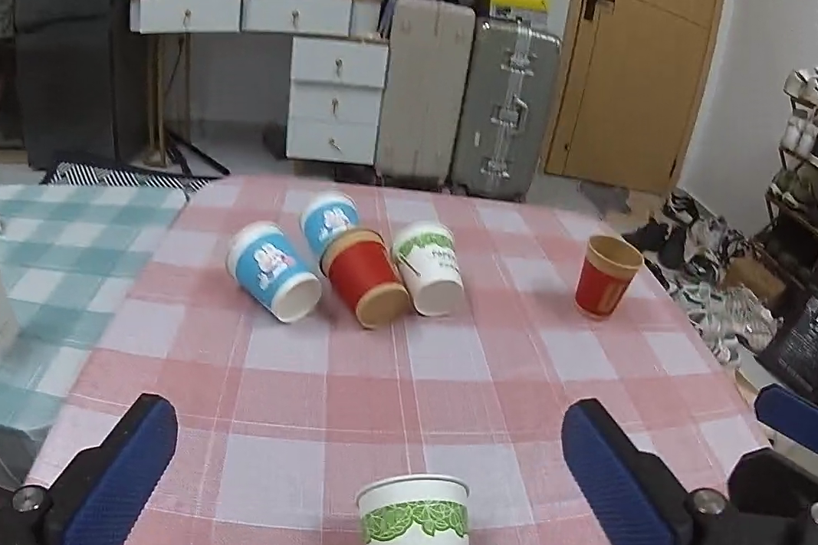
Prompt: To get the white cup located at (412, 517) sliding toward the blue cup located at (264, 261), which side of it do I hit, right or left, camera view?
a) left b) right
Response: b

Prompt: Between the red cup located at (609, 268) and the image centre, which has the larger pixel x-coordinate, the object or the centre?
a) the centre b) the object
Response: b

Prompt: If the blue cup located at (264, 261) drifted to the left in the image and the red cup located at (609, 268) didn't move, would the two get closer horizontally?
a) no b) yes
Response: a

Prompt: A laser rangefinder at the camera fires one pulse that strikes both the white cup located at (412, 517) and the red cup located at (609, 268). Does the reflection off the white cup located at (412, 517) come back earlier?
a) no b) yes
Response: b

